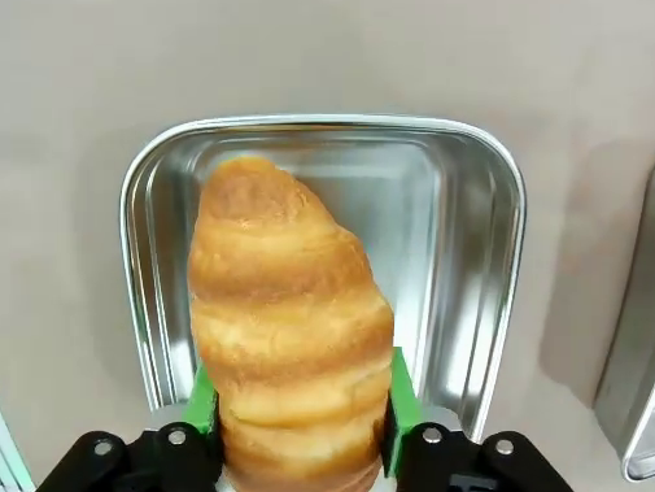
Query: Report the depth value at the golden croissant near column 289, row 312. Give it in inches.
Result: 4.1
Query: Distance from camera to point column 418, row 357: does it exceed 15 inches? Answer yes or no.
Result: No
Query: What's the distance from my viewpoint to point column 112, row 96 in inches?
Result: 6.8
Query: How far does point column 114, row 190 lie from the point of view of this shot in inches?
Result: 7.4
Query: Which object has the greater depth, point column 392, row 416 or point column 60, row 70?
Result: point column 60, row 70
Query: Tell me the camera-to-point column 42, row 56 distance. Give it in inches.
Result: 6.5
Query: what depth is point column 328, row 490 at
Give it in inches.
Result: 4.3
